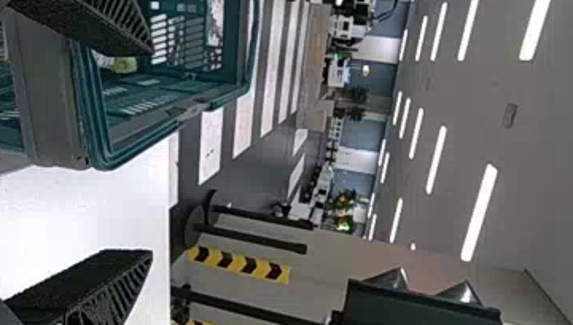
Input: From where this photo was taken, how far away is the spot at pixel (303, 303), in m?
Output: 2.544 meters.
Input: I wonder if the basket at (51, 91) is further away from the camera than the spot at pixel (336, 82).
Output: No.
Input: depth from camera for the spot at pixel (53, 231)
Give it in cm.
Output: 38.0 centimeters.
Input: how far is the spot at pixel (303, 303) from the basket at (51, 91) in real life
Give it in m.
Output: 2.598 meters.
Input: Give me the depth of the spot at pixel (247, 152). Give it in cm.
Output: 377.4 centimeters.
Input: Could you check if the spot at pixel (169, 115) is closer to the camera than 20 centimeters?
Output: No.
